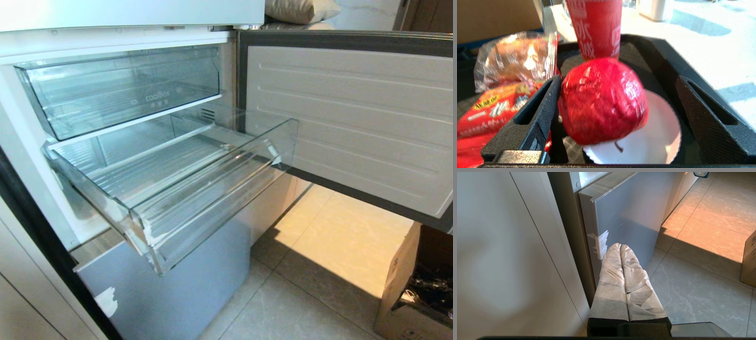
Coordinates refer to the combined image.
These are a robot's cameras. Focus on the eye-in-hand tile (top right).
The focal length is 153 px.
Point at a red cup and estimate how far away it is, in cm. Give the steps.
Location: (597, 27)
Opposite edges: (574, 30), (620, 30)
Size in the image = 620 - 574 = 46 px
Real size ≈ 6.2 cm
Depth = focal length · real size / size in the image = 153 · 6.2 / 46 = 20.6 cm
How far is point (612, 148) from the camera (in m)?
0.15
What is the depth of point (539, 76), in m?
0.19
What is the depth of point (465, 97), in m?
0.23
